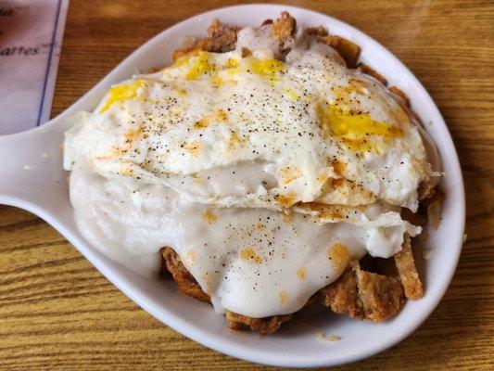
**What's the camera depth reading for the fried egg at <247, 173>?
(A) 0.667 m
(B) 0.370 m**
B

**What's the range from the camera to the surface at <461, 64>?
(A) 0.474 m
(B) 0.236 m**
A

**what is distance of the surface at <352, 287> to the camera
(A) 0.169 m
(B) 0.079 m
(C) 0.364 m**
C

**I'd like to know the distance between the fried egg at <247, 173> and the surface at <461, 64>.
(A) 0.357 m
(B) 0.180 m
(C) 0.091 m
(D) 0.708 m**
B

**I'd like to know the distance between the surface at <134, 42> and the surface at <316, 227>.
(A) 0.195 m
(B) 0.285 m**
A

